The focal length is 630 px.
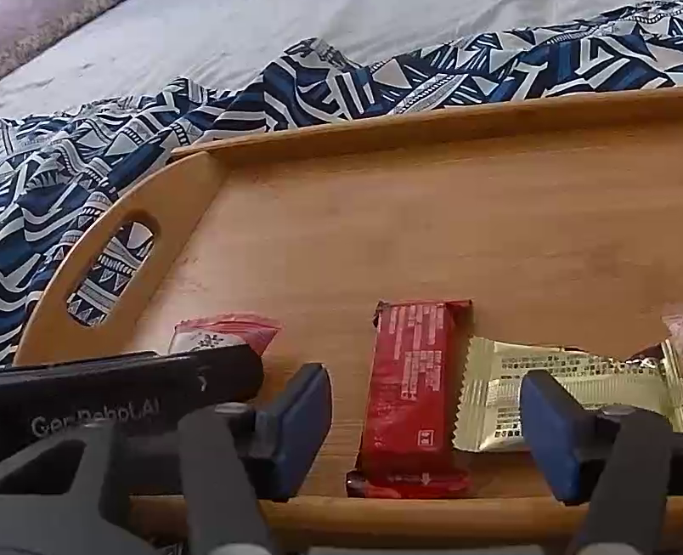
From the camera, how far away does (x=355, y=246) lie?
0.298 metres

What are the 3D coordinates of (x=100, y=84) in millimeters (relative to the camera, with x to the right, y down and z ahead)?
(-315, -238, 747)

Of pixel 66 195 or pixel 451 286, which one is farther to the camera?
pixel 66 195

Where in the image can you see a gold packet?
(575,383)

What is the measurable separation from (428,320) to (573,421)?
0.431 ft

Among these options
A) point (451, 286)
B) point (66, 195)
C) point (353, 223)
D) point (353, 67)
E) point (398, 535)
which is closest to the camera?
point (398, 535)

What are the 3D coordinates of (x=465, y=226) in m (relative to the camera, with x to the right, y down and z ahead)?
(0.057, -0.023, 0.287)

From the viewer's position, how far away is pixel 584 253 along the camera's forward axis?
0.249 metres

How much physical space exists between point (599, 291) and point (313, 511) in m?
0.138

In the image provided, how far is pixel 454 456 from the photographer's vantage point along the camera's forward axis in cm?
18.4

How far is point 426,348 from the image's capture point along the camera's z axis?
0.696ft

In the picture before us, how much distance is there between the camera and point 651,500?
0.215 feet

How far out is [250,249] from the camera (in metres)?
0.322

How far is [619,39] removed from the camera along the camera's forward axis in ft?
1.273

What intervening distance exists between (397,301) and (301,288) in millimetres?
48

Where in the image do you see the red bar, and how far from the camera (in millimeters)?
[414, 389], 200 millimeters

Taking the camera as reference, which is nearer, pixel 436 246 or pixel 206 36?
pixel 436 246

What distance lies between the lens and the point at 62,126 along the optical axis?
2.115 ft

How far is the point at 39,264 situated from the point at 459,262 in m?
0.277
